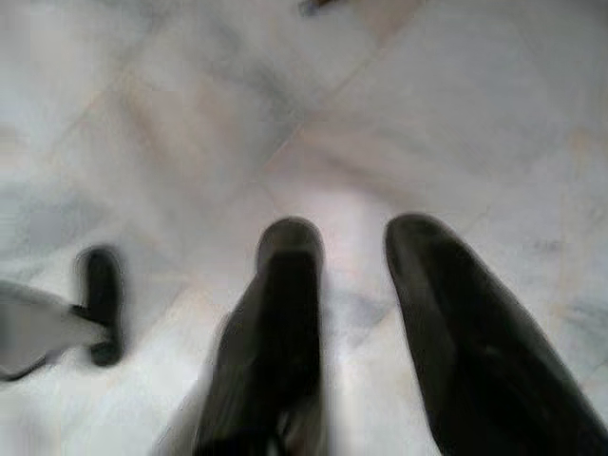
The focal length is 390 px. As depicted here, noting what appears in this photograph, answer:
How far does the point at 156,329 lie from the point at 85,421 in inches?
8.00

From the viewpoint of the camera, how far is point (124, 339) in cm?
64.3

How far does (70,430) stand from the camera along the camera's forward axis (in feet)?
2.136

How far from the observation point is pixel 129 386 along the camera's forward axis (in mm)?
640

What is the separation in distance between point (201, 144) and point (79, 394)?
471mm

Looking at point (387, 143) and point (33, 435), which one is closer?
point (387, 143)

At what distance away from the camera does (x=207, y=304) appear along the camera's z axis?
62.5 cm

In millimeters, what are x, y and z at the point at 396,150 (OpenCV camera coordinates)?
(143, -117, 590)

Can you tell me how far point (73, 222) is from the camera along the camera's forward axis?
0.647 metres

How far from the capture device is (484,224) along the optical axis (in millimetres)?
585

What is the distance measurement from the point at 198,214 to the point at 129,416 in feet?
1.183

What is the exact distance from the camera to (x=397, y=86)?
0.587 m

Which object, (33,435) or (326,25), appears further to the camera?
(33,435)

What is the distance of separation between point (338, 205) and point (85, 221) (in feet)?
1.403

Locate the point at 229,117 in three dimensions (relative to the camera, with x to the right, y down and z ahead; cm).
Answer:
(-12.0, -17.5, 61.6)

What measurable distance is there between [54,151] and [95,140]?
7.6 cm

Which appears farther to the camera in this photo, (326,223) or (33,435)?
(33,435)

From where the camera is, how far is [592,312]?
1.906 feet

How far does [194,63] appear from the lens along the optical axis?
620 mm

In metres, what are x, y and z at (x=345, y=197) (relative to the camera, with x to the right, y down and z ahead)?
(0.064, -0.045, 0.599)

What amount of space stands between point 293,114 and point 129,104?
0.276 metres
